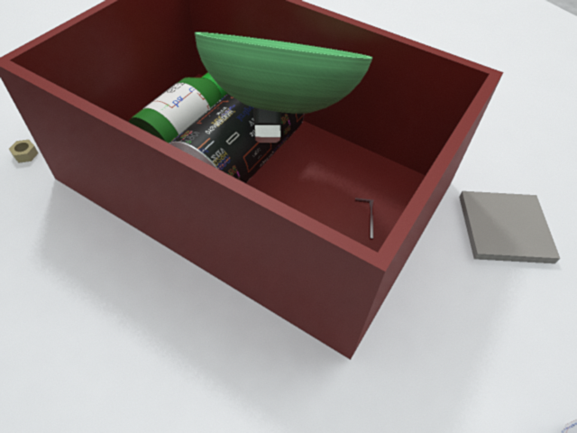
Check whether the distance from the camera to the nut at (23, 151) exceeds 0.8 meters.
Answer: no
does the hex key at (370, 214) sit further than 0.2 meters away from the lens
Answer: yes
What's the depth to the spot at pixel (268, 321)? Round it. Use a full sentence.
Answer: Relative to the camera, the spot at pixel (268, 321) sits at a depth of 0.34 meters.
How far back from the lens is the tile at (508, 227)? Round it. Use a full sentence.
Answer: The estimated depth of the tile at (508, 227) from the camera is 0.39 meters.
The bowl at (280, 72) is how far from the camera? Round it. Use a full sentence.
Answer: From where the picture was taken, the bowl at (280, 72) is about 0.28 meters away.
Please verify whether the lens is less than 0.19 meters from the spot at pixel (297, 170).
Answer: no
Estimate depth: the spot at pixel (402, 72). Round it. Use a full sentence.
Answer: Seen from the camera, the spot at pixel (402, 72) lies at a depth of 0.37 meters.
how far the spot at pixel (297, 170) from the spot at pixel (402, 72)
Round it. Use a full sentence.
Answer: In the real scene, the spot at pixel (297, 170) and the spot at pixel (402, 72) are separated by 0.12 meters, point to point.
